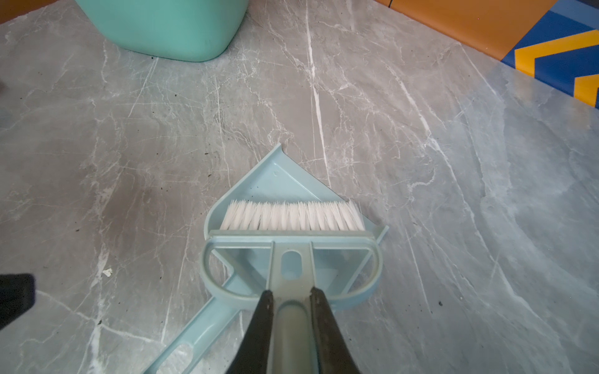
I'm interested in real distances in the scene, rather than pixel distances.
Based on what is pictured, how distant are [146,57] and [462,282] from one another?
42.7 cm

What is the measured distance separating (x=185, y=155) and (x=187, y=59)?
136 mm

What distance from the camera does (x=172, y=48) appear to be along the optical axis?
10.29 inches

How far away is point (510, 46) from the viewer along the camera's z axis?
0.320 meters

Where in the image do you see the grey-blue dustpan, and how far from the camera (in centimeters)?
(275, 181), 21.4 centimeters

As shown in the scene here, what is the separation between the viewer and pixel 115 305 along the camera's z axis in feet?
0.539

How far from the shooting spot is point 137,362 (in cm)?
15.1

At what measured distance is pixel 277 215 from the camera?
0.151 metres

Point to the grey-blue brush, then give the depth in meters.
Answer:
[292,217], 0.149 meters

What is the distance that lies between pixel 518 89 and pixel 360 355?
373 mm

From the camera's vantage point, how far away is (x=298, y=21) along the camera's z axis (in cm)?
32.9

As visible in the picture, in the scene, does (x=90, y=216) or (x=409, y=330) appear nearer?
(x=409, y=330)

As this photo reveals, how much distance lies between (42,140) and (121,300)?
0.630 ft

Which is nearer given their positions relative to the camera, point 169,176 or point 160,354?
point 160,354

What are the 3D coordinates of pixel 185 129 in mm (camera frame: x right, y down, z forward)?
(-120, -53, 236)

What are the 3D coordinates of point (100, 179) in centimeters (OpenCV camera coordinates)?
(-18.9, -0.1, 20.7)

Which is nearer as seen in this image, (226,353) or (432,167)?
(226,353)

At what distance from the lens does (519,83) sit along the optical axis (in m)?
0.290

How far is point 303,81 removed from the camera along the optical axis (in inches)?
10.80
